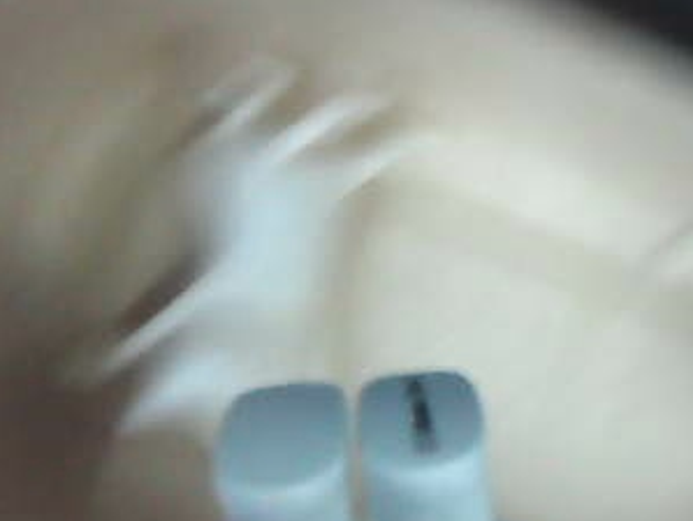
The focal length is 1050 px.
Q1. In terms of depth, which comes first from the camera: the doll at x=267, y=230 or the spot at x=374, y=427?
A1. The spot at x=374, y=427 is in front.

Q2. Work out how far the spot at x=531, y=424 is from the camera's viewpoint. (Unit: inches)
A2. Looks like 7.7 inches.

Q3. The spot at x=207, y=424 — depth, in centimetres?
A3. Maybe 19.0 centimetres.

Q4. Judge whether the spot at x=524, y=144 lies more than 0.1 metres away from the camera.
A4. Yes.

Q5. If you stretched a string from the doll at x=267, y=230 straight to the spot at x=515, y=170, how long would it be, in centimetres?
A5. Best guess: 4.6 centimetres.

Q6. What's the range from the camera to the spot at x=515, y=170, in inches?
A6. The spot at x=515, y=170 sits about 7.3 inches away.

